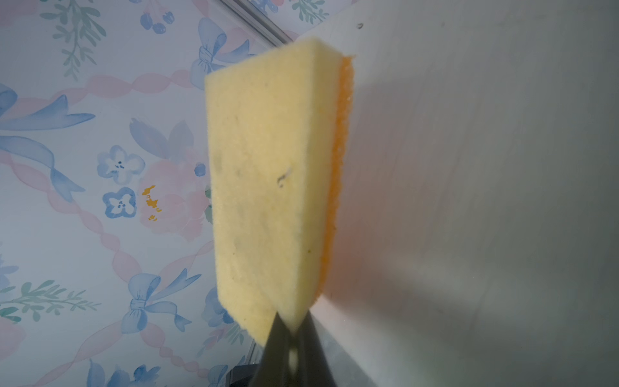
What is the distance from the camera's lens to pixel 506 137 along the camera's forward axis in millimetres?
75

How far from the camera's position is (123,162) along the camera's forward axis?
17.15 inches

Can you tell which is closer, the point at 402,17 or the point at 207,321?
the point at 402,17

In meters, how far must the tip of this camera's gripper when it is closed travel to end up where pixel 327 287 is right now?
0.03

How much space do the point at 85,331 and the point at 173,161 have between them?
1.253 feet

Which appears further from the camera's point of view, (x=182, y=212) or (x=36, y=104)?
(x=182, y=212)

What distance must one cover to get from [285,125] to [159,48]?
0.53m

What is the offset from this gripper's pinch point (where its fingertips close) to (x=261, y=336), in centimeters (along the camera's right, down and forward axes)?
(-1.3, 1.0, 0.4)

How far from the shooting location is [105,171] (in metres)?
0.42

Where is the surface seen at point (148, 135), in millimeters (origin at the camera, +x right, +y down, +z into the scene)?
(-302, -115, 453)

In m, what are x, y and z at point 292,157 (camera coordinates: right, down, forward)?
(0.000, -0.010, 0.068)

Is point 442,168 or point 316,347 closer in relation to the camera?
point 316,347

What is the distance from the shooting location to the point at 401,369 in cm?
8.3

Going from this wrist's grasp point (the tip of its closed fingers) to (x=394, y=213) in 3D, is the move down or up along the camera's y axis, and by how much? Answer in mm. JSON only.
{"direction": "up", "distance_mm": 42}

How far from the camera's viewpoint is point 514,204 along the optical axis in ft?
0.23

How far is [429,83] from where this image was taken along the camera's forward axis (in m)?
0.10

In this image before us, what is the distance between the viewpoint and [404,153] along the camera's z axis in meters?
0.10

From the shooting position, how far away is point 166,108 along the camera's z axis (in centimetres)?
46.6

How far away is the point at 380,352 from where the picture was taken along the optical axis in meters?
0.09

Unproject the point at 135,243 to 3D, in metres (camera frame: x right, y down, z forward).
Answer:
(-0.343, 0.102, 0.472)

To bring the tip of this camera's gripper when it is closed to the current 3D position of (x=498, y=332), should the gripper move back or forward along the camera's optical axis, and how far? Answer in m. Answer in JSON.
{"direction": "back", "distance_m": 0.028}

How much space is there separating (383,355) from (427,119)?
0.322 ft

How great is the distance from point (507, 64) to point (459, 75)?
15 millimetres

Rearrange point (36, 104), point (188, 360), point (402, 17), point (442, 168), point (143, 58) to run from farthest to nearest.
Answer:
1. point (188, 360)
2. point (143, 58)
3. point (36, 104)
4. point (402, 17)
5. point (442, 168)

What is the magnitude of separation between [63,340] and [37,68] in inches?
19.01

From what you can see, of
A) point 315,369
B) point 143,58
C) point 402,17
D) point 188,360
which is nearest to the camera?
point 315,369

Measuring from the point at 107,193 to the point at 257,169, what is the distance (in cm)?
49.4
